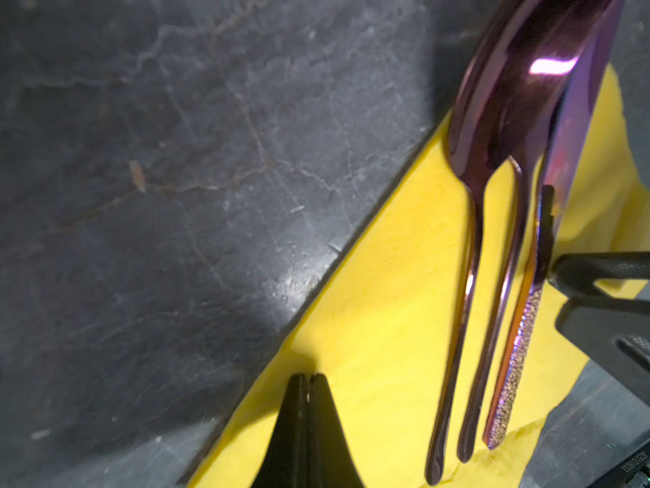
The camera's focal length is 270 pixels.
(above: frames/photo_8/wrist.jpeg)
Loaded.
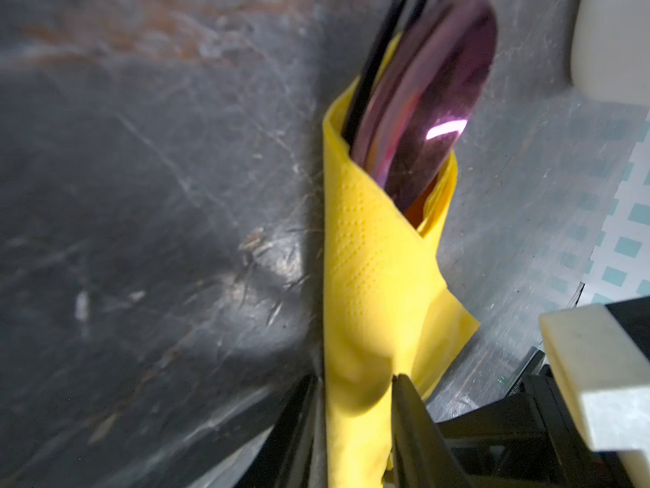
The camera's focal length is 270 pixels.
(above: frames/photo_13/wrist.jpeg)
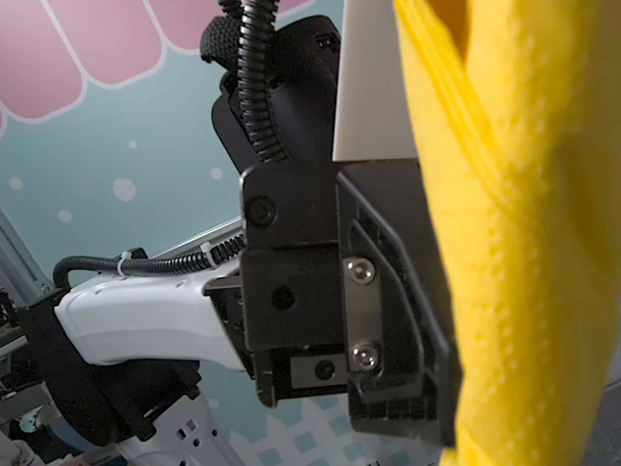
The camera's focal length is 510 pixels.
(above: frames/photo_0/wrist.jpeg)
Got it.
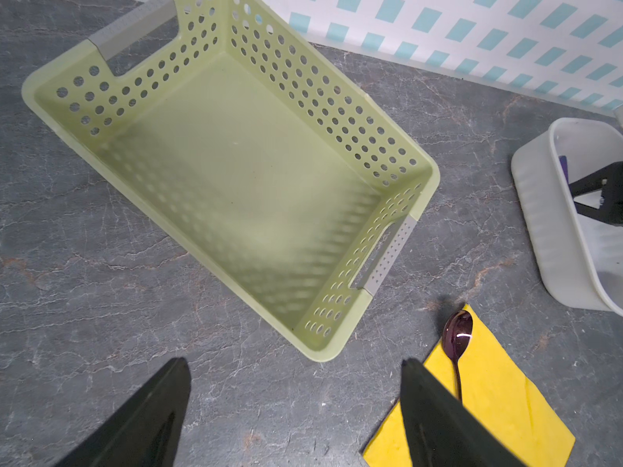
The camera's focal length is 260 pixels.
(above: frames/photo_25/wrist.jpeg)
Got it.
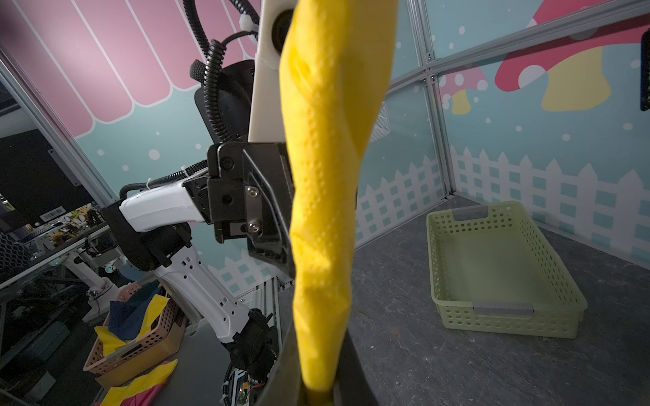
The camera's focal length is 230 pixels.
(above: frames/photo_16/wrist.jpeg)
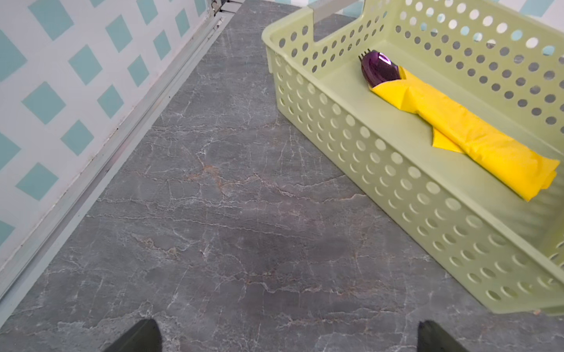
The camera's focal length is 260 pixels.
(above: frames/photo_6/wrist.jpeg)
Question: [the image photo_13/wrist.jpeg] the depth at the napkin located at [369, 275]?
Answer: 74 millimetres, roughly.

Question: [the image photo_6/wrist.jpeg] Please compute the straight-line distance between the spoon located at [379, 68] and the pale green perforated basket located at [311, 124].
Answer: It comes to 116 millimetres.

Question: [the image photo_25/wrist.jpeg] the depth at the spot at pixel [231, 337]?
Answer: I'd estimate 252 millimetres.

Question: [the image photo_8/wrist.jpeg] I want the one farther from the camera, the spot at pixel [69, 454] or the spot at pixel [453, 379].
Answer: The spot at pixel [453, 379], it's more distant.

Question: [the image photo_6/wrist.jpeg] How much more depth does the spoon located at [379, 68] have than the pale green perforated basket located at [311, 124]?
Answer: I'd say 46 millimetres.

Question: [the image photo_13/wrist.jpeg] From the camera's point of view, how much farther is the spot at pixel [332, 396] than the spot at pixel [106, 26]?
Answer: Around 54 millimetres deeper.

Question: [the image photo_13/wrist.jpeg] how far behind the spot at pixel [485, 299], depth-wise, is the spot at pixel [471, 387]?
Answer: The spot at pixel [471, 387] is farther by 51 millimetres.

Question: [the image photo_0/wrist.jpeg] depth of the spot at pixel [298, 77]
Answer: 209 millimetres, roughly.

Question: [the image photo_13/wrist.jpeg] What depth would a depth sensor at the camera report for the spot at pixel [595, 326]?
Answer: Its depth is about 81 millimetres.

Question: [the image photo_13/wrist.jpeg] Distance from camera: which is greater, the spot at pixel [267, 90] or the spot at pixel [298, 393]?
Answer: The spot at pixel [298, 393] is further away.

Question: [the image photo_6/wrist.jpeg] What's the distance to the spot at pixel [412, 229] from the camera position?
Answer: The depth is 209 millimetres.

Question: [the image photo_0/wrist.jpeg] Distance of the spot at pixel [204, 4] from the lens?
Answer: Its depth is about 705 millimetres.

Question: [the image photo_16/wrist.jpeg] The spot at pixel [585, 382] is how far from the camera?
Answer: Looks like 349 millimetres.

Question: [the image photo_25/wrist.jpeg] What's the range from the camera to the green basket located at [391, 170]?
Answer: Depth: 299 millimetres.

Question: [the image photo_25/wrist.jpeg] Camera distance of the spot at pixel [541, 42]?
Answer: About 433 millimetres from the camera.

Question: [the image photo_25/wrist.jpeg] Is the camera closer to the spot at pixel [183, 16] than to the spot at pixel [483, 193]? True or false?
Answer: True.

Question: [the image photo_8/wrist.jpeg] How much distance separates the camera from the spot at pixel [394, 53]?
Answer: Estimated at 72 millimetres.

